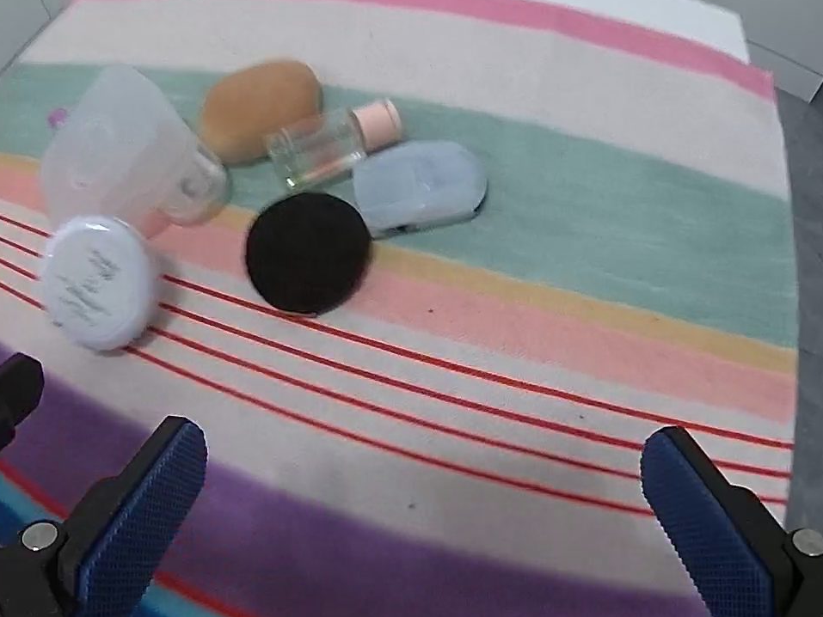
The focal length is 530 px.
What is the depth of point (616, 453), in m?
0.18
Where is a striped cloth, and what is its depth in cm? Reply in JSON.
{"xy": [502, 94], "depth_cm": 26.2}
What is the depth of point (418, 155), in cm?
22.7
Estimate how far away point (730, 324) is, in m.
0.20
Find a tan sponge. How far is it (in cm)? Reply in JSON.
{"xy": [262, 106], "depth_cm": 24.3}
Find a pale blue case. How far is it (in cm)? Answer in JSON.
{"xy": [420, 185], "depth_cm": 22.2}
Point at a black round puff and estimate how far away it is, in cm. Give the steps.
Location: (309, 253)
Endpoints: (252, 284), (365, 223)
Span in the image = sqrt((365 - 252)**2 + (284 - 223)**2) = 128 px
Physical span ~ 5.3 cm
Distance = focal length * physical span / span in the image = 530 * 5.3 / 128 = 21.9 cm
